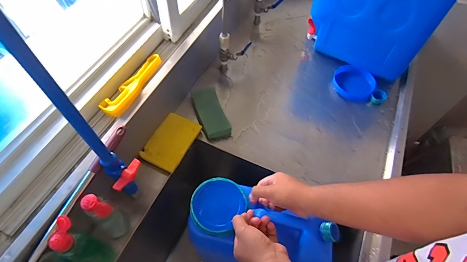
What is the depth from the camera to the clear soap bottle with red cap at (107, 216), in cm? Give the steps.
Opposite edges: (82, 197), (126, 232)
Physical span across the line of sight ≈ 11.1 cm
Span in pixels = sqrt((126 - 82)^2 + (232 - 197)^2) = 56 px
Focal length ≈ 280 px
Distance = focal length * physical span / span in pixels = 280 * 11.1 / 56 = 55.5 cm
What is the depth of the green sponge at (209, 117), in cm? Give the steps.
Opposite edges: (199, 88), (221, 139)
Physical span across the line of sight ≈ 15.1 cm
Span in pixels = sqrt((221 - 199)^2 + (139 - 88)^2) = 56 px
Distance = focal length * physical span / span in pixels = 280 * 15.1 / 56 = 75.5 cm
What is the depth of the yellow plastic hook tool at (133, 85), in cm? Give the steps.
Opposite edges: (105, 113), (162, 60)
Physical span across the line of sight ≈ 18.0 cm
Span in pixels = sqrt((162 - 105)^2 + (113 - 60)^2) = 78 px
Distance = focal length * physical span / span in pixels = 280 * 18.0 / 78 = 64.6 cm
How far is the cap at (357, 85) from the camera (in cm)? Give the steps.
Opposite edges: (331, 82), (376, 82)
Physical span across the line of sight ≈ 13.7 cm
Span in pixels = 376 - 331 = 45 px
Distance = focal length * physical span / span in pixels = 280 * 13.7 / 45 = 85.2 cm
